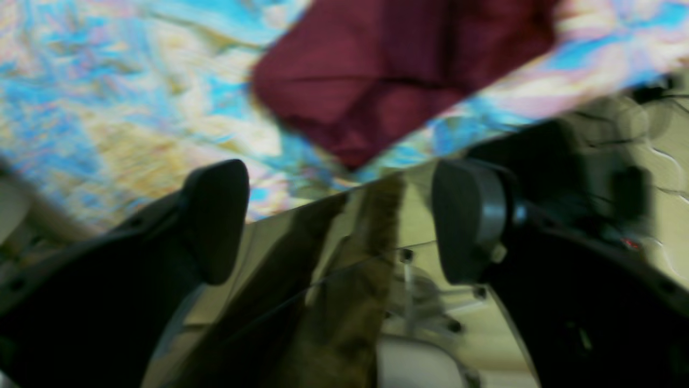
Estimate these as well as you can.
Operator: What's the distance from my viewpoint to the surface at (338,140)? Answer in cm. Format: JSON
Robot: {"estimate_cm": 17.5}
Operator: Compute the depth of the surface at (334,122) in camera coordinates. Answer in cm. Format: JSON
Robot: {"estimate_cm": 16.8}
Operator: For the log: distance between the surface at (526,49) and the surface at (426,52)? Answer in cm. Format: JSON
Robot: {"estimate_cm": 4.1}
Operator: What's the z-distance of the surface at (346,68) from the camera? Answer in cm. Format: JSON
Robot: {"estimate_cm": 14.6}
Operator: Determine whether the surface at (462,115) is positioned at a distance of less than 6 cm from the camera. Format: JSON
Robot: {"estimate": false}
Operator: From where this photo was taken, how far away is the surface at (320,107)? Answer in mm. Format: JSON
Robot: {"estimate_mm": 164}
